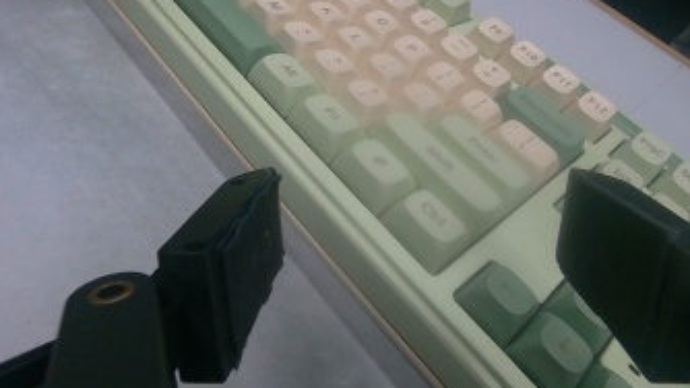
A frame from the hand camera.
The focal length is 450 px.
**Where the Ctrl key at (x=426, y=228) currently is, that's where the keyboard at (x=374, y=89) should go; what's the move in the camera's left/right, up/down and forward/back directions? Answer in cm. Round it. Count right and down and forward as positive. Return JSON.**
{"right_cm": 1, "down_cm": 5, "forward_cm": -3}

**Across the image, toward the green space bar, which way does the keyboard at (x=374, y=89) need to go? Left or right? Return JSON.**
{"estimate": "left"}

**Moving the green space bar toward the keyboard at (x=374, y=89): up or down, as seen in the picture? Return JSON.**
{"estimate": "down"}

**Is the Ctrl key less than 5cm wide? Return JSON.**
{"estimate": true}

